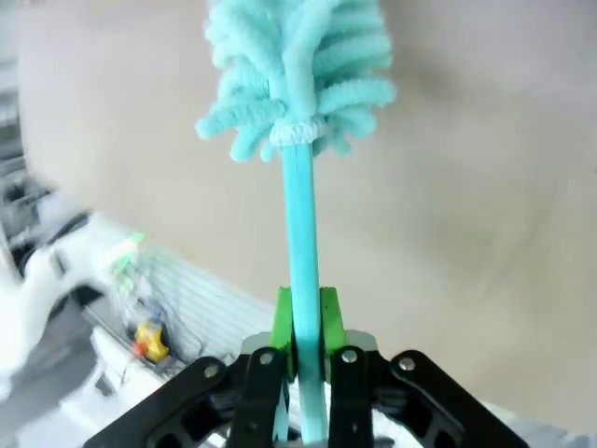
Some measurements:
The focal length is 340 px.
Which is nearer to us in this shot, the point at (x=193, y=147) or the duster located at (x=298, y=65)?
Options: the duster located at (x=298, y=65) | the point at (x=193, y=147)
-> the duster located at (x=298, y=65)
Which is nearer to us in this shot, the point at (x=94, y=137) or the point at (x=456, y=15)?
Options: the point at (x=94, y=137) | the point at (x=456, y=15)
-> the point at (x=456, y=15)
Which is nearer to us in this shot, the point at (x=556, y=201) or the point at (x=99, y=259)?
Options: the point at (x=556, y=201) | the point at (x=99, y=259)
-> the point at (x=556, y=201)
